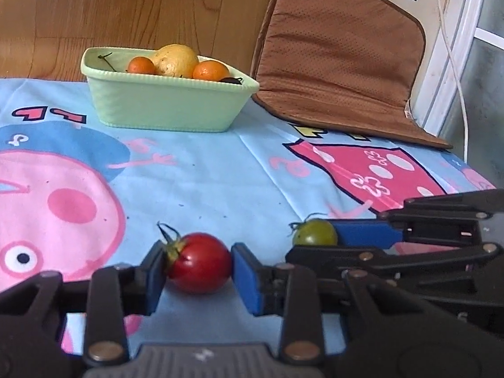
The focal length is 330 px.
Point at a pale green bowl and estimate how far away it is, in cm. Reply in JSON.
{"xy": [169, 108], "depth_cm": 28.9}
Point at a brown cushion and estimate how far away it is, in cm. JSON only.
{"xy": [339, 54], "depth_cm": 50.8}
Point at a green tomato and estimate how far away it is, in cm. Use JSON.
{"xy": [315, 233], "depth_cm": 17.6}
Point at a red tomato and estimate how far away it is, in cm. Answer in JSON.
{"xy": [200, 262], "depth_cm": 13.7}
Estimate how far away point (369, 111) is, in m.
0.536
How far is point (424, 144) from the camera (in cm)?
44.0
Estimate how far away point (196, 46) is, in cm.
47.5
